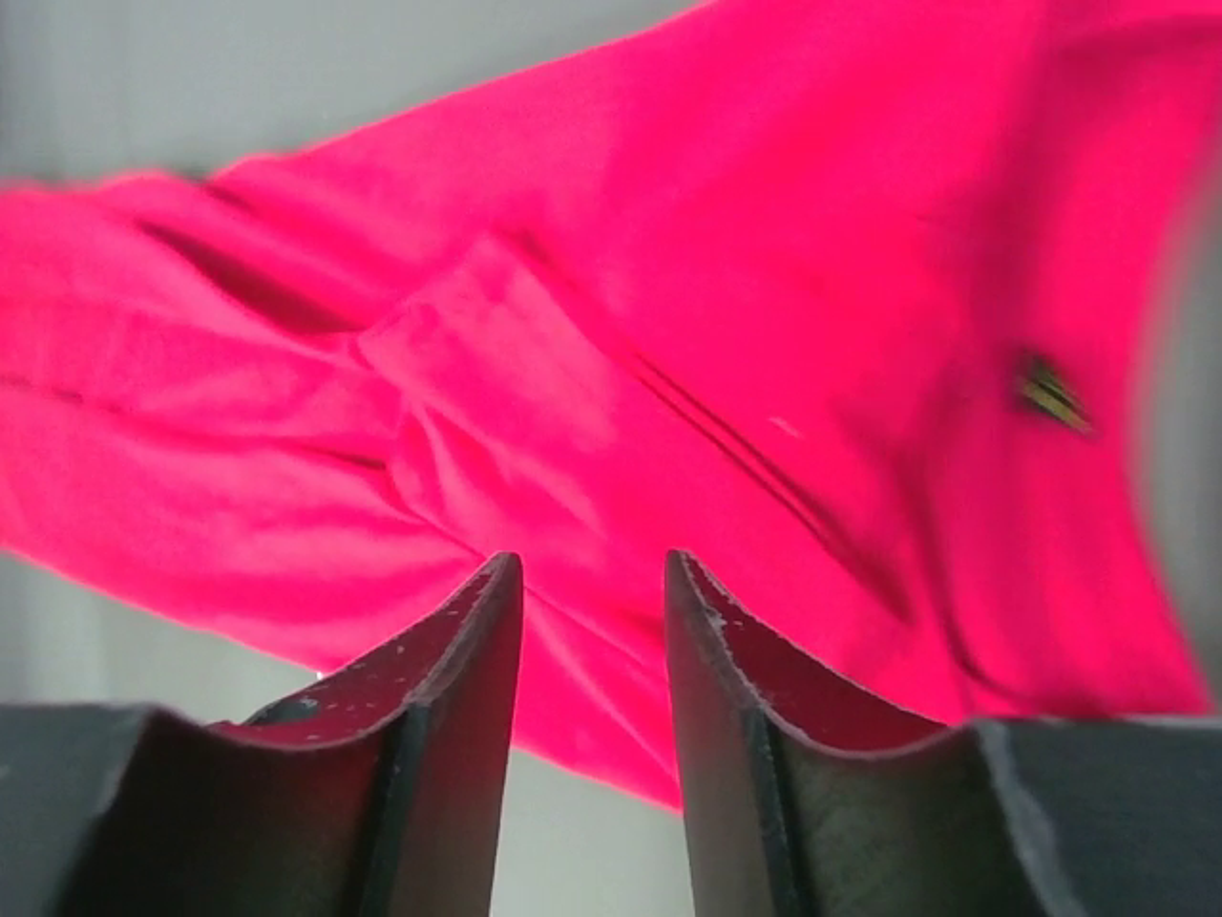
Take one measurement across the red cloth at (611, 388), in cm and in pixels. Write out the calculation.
True size ≈ 22.9 cm
Edge pixels: (611, 46), (611, 782)
Apparent size = 782 − 46 = 736 px
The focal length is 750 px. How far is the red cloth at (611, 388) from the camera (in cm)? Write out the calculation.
Depth = focal length × true size ÷ apparent size = 750 × 22.9 ÷ 736 = 23.3 cm
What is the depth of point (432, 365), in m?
0.250
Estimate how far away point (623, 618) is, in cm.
23.4
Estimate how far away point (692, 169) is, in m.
0.212
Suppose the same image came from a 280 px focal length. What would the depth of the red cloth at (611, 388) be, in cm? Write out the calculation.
Depth = focal length × true size ÷ apparent size = 280 × 22.9 ÷ 736 = 8.7 cm
